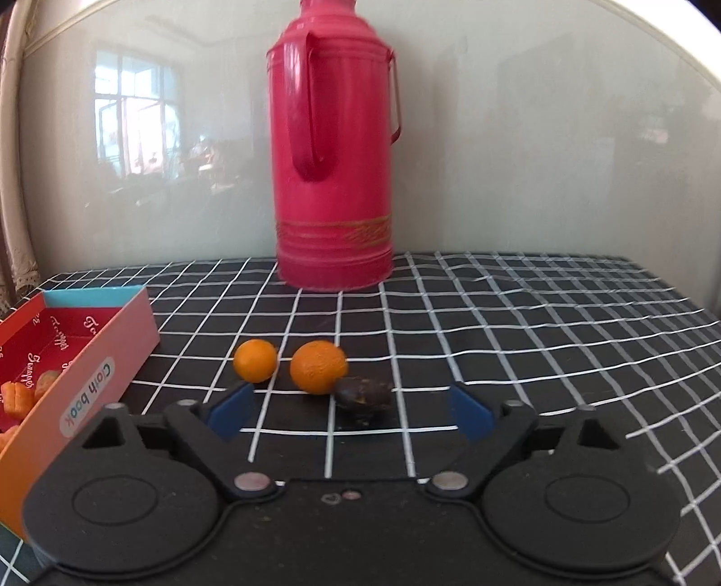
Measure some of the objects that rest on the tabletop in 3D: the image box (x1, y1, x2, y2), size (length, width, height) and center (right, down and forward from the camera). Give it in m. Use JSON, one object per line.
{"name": "dark brown fruit", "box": [333, 377, 392, 424], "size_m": [0.034, 0.015, 0.027], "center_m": [0.001, 0.067, 0.195]}

